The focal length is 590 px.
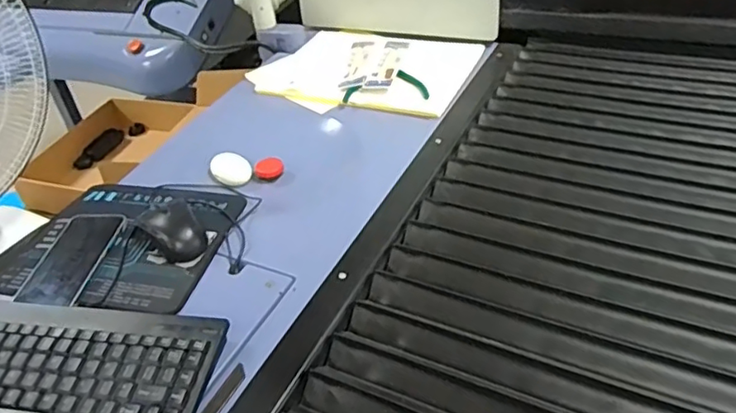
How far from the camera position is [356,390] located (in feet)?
1.697

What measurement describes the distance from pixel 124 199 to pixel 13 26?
41.9 cm

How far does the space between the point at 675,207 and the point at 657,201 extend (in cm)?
2.1

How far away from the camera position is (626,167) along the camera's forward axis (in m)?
0.770

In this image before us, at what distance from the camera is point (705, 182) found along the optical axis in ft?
2.404

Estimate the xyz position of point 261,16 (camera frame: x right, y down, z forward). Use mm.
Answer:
(-201, -355, 1107)

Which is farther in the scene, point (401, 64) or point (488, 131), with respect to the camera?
point (401, 64)

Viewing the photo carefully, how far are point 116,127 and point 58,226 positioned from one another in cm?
84.2

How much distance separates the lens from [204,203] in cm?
73.0

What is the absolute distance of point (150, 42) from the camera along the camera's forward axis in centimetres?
165.1

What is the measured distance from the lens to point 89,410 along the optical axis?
47.4 cm

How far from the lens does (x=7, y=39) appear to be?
3.049 feet

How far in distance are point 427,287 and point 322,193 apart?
21.3 centimetres

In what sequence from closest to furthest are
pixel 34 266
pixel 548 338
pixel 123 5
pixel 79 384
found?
pixel 79 384, pixel 548 338, pixel 34 266, pixel 123 5

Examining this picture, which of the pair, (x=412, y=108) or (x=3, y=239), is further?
(x=3, y=239)

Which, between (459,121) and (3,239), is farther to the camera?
(3,239)

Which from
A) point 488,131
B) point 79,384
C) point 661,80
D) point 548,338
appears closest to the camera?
point 79,384

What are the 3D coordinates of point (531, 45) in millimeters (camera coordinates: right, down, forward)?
(275, -272, 1043)

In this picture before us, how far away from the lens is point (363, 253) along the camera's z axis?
2.121 ft

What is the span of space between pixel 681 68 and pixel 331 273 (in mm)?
665

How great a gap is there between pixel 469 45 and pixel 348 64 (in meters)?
0.224

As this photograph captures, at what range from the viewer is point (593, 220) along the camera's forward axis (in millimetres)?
687

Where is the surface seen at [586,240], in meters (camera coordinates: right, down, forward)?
(0.237, 0.039, 0.662)
